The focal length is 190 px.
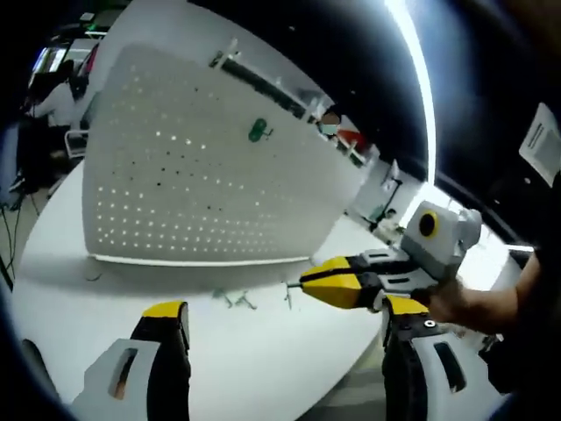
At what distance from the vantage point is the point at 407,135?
127.74 inches

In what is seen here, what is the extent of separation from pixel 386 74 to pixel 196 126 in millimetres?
3125

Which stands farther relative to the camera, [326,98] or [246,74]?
[326,98]

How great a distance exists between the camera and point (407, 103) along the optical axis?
231.2 cm

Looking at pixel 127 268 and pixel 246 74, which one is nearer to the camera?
pixel 127 268

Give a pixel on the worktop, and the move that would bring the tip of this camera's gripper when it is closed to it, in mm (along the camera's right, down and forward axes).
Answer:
(263, 368), offset (-32, 212, 112)

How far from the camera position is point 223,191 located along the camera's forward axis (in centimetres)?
32.8

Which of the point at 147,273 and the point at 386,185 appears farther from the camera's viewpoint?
the point at 386,185

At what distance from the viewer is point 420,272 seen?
0.144 meters

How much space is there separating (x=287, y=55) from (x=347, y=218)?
2.789 m

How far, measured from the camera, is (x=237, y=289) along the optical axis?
1.275ft

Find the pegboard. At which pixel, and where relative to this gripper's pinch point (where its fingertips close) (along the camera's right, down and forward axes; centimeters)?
(202, 158), offset (-12.8, -14.0, 14.5)

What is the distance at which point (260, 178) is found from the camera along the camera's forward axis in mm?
360

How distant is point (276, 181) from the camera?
39.0cm

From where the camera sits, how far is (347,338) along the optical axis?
383 millimetres

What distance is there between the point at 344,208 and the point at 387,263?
48.6cm

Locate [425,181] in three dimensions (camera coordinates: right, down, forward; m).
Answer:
(4.324, -0.988, 4.402)

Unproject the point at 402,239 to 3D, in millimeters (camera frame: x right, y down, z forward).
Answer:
(141, 29, 187)

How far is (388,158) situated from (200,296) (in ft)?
18.847
